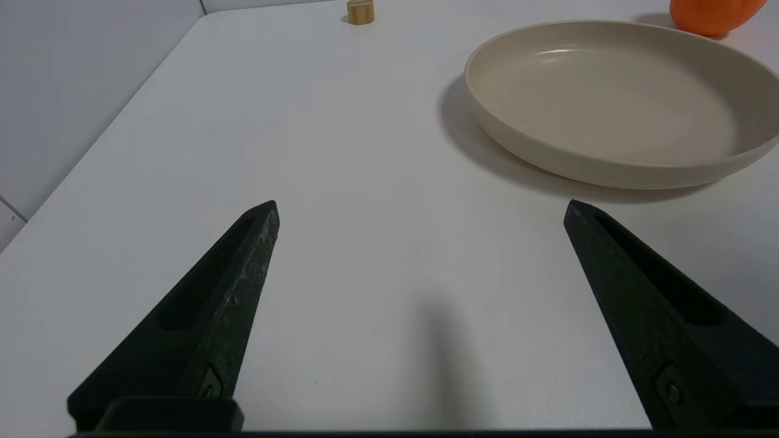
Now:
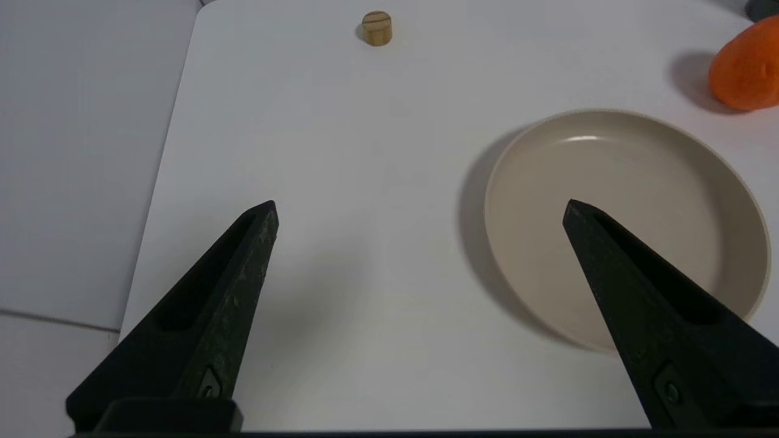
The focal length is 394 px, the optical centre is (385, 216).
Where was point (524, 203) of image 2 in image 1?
[510, 94]
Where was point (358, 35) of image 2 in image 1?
[344, 20]
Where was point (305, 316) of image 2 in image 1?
[263, 192]
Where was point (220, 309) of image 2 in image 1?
on the gripper
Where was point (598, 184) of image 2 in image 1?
[584, 79]
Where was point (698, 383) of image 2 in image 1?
on the gripper
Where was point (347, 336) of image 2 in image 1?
[312, 205]
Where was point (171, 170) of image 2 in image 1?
[146, 101]
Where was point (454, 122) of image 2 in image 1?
[434, 57]
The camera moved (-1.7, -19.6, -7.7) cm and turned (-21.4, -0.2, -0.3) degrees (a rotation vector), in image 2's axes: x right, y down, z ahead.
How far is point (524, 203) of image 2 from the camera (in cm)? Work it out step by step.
Match in image 1: (510, 94)
Lens distortion: small
Without the rotation = (510, 94) rotated by (21.4, 0.2, 0.3) degrees = (541, -98)
Parallax in y = -98 − 203 = -301 px
Pixels from centre = -98 − 216 = -314 px
Depth = (focal length × move down − pixels from centre × move ahead) / parallax = (394 × (-19.6) − (-314) × (-7.7)) / (-301) = (-7722.4 − 2417.8) / (-301) = -10140.2 / (-301) = 33.7 cm
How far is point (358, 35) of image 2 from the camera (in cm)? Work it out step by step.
Match in image 1: (344, 20)
Lens distortion: small
Without the rotation = (344, 20) rotated by (21.4, 0.2, 0.3) degrees = (334, -219)
Parallax in y = -219 − 35 = -254 px
Pixels from centre = -219 − 216 = -435 px
Depth = (focal length × move down − pixels from centre × move ahead) / parallax = (394 × (-19.6) − (-435) × (-7.7)) / (-254) = (-7722.4 − 3349.5) / (-254) = -11071.9 / (-254) = 43.6 cm
